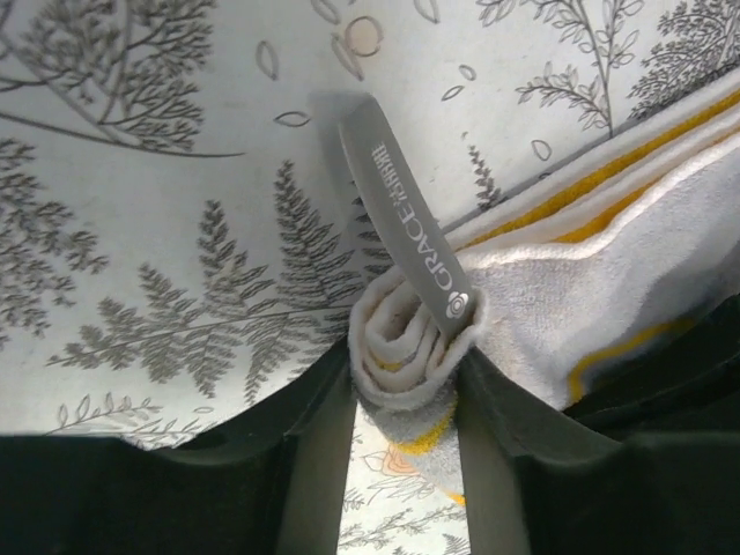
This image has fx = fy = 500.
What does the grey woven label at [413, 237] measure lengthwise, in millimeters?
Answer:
Along its longest axis, the grey woven label at [413, 237] measures 58 millimeters.
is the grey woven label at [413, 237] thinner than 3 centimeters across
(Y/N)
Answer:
Y.
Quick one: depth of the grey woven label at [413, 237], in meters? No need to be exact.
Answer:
The z-distance from the camera to the grey woven label at [413, 237] is 0.11 meters.
